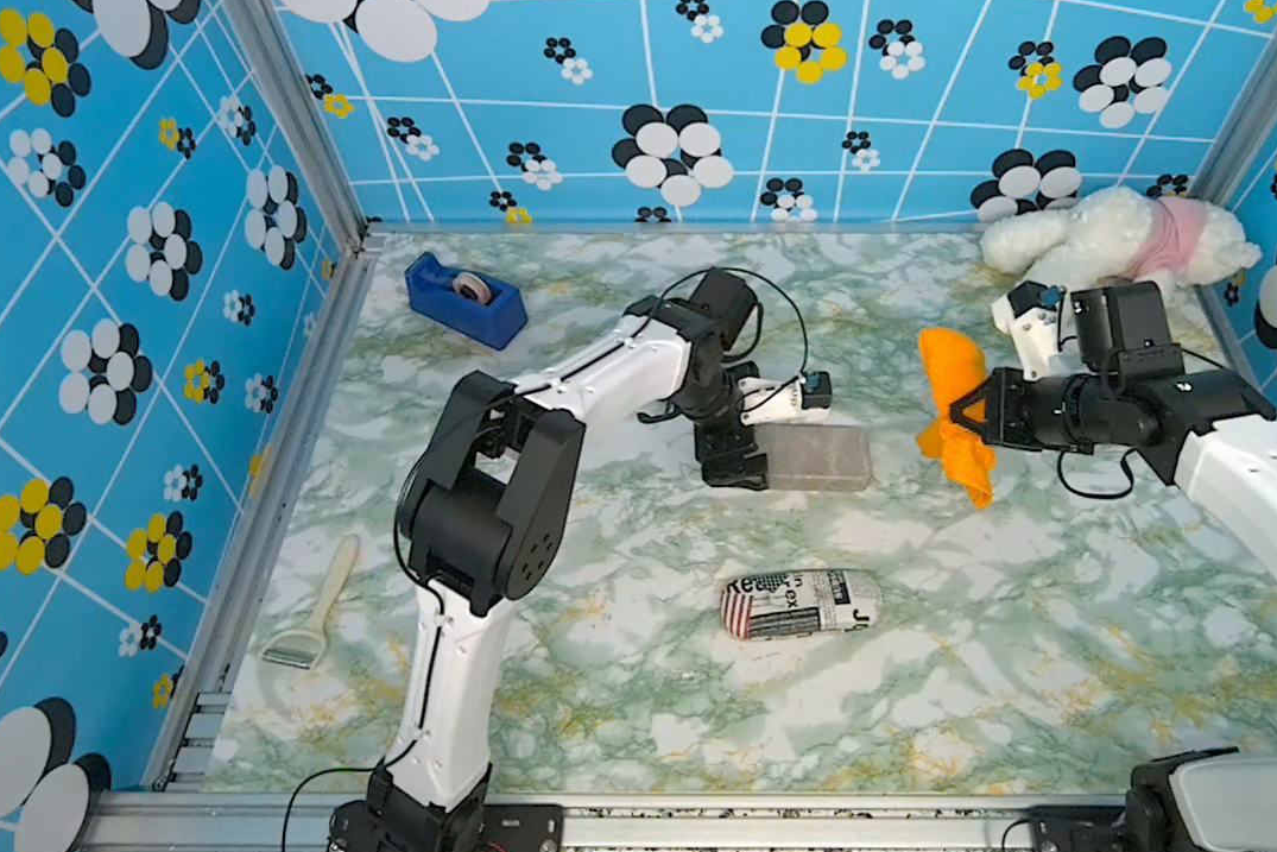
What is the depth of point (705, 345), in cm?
75.2
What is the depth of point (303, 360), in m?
1.142
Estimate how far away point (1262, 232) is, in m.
1.083
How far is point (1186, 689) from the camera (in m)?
0.838
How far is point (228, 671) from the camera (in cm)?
87.3
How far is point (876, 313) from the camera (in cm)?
114.0
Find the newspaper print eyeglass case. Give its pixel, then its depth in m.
(771, 603), 0.861 m
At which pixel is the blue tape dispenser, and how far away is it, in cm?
(491, 314), 106.1 cm
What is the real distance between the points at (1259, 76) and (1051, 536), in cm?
61.6
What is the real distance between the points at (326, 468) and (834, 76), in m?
0.763
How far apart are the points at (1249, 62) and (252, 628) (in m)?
1.287
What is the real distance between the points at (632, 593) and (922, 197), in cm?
67.7
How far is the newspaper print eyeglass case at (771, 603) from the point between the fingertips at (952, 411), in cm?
25.8
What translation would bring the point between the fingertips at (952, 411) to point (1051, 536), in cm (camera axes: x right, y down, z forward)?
13.5, 14.7, 10.3
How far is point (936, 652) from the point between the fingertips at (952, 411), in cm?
24.2
